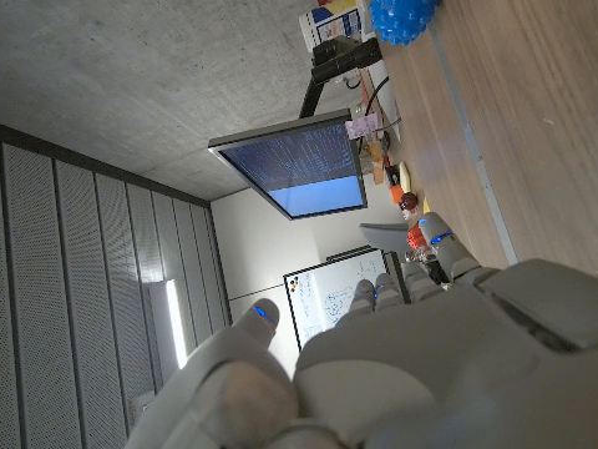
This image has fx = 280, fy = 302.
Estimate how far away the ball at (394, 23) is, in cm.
25.1
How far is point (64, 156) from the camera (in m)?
1.470
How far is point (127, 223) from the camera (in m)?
1.741
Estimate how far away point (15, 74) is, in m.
1.042
